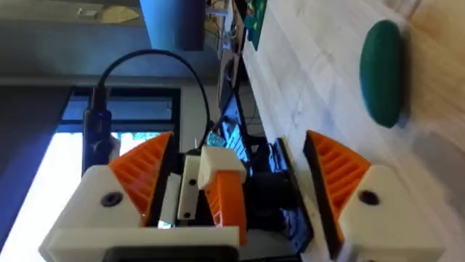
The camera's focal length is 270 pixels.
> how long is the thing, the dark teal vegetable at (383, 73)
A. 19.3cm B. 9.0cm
B
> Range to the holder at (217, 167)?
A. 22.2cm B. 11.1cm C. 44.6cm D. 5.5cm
A
